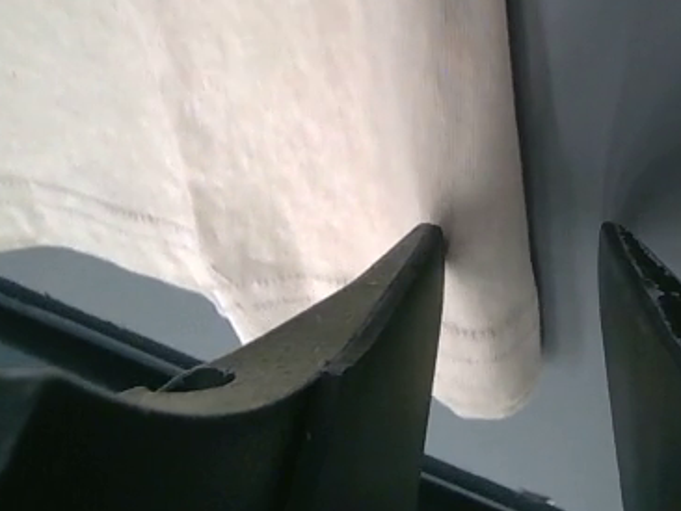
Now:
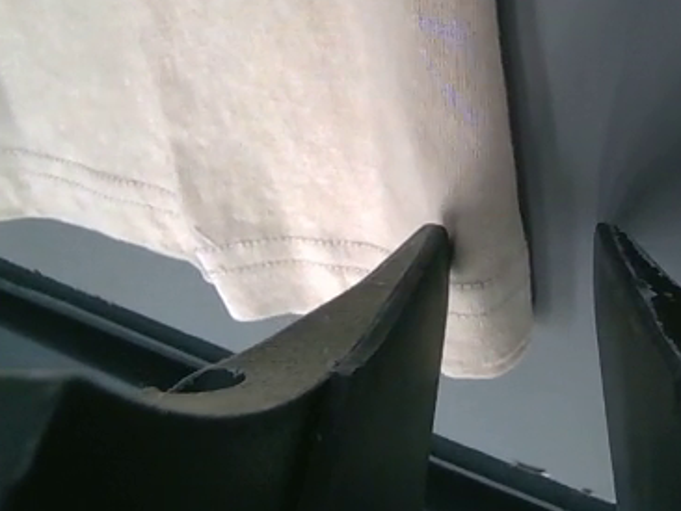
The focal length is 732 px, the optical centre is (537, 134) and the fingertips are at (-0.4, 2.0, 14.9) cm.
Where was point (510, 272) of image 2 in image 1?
[520, 320]
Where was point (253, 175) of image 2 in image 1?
[269, 217]
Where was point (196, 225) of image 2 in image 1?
[212, 264]
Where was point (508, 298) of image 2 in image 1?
[519, 344]
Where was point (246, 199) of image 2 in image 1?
[262, 240]
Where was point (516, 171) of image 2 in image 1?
[524, 195]
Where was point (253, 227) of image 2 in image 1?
[269, 266]
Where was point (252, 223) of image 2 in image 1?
[267, 263]
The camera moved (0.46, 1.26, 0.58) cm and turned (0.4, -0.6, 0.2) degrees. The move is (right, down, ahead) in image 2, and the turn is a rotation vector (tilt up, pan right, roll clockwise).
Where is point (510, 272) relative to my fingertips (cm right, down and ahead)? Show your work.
Match in image 1: (520, 320)
Lens distortion: small
Corrected for the turn = (520, 320) rotated by (-0.4, 0.6, -0.2) degrees = (528, 325)
Shift in y = 325 - 272 = 53 px
Pixels from centre = 325 - 134 = 191 px
Depth = (focal length * move down - pixels from centre * move ahead) / shift = (732 * 1.26 - 191 * 0.58) / 53 = (922.32 - 110.78) / 53 = 811.54 / 53 = 15.3 cm
Right of the camera = (x - centre x) * depth / focal length = (510 - 537) * 15.3 / 732 = -0.6 cm
Down from the camera = (y - centre y) * depth / focal length = (272 - 134) * 15.3 / 732 = 2.9 cm
From the fingertips = (right, down, depth) - fingertips = (-0.6, 2.9, 15.3) - (-0.4, 2.0, 14.9) = (-0.2, 0.9, 0.4) cm
Would closing now pinch that exact spot? yes
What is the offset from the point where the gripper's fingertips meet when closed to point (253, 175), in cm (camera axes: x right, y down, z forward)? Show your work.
Match in image 1: (269, 217)
Lens distortion: small
Corrected for the turn = (269, 217) rotated by (-0.4, 0.6, -0.2) degrees = (278, 223)
Shift in y = 223 - 175 = 48 px
Pixels from centre = 223 - 134 = 89 px
Depth = (focal length * move down - pixels from centre * move ahead) / shift = (732 * 1.26 - 89 * 0.58) / 48 = (922.32 - 51.62) / 48 = 870.7 / 48 = 18.1 cm
Right of the camera = (x - centre x) * depth / focal length = (253 - 537) * 18.1 / 732 = -7.0 cm
Down from the camera = (y - centre y) * depth / focal length = (175 - 134) * 18.1 / 732 = 1.0 cm
From the fingertips = (right, down, depth) - fingertips = (-7.0, 1.0, 18.1) - (-0.4, 2.0, 14.9) = (-6.6, -1.0, 3.2) cm
Would closing now pinch that exact spot? no
